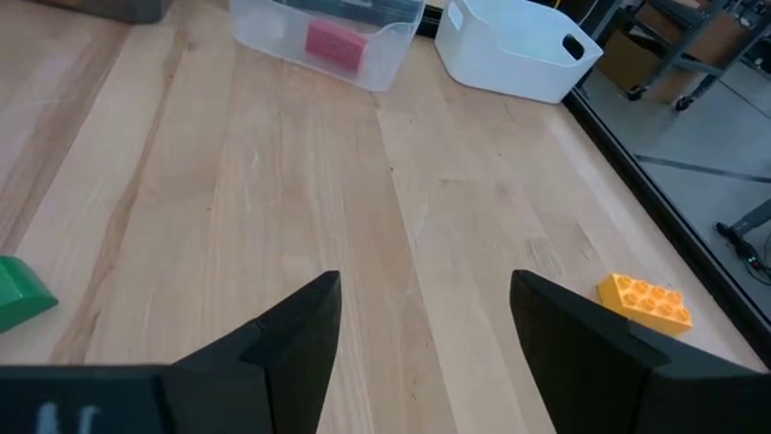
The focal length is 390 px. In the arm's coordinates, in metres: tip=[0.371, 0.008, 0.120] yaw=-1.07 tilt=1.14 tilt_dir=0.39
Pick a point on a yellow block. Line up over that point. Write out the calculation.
Yellow block: pixel (645, 300)
Going straight down, the gripper lands at: (350, 417)
Offset right in the image ~ 0.211 m
Offset up in the image ~ 0.094 m
Image right, in the arm's axes = (cos(yaw), sin(yaw)) = (cos(-1.07), sin(-1.07)) = (0.480, -0.877)
Image up, in the arm's axes = (-sin(yaw), cos(yaw)) = (0.877, 0.480)
Move = offset right * image right + offset up * image up = 0.211 * (0.480, -0.877) + 0.094 * (0.877, 0.480) = (0.184, -0.140) m
Target = tip + move = (0.371, 0.008) + (0.184, -0.140) = (0.555, -0.132) m
Distance to move = sqrt(0.184**2 + (-0.140)**2) = 0.231 m
Lined up already (within 0.02 m)? 0.231 >= 0.02, so no
